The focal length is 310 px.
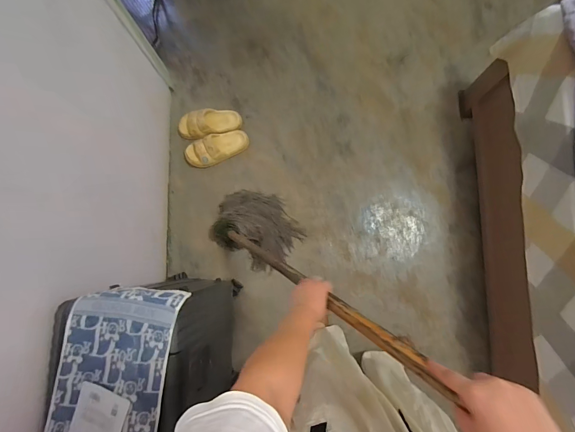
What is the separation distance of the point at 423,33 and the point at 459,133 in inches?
18.91

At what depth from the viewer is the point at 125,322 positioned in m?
0.65

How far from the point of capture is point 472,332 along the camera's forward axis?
1.18m

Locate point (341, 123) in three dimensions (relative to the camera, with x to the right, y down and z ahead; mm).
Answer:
(231, -393, 1358)

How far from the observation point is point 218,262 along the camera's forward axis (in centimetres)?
131.6

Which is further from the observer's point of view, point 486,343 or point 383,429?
point 486,343

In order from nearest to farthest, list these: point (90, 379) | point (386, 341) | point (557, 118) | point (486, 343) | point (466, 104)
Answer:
1. point (386, 341)
2. point (90, 379)
3. point (557, 118)
4. point (486, 343)
5. point (466, 104)

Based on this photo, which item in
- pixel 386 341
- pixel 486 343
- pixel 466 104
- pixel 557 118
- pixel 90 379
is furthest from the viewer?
pixel 466 104

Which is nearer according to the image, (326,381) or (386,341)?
(386,341)

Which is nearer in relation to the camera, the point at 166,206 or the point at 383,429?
the point at 383,429

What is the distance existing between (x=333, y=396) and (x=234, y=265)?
76.9 cm

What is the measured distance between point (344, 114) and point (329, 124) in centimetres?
7.9

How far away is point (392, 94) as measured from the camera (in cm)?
136.5

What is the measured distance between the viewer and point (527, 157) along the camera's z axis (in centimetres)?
97.1

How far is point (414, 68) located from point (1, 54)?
1340 millimetres

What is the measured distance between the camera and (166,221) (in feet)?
4.31

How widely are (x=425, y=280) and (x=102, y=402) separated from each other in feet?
3.72

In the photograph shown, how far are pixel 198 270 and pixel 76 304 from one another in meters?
0.65

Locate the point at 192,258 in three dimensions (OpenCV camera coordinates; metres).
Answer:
(-0.399, 0.181, 1.328)

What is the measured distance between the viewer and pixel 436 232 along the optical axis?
1.29m

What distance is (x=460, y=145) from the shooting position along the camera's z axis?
1308mm

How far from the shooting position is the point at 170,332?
0.66m

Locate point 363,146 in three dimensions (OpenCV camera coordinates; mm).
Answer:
(322, -292, 1334)
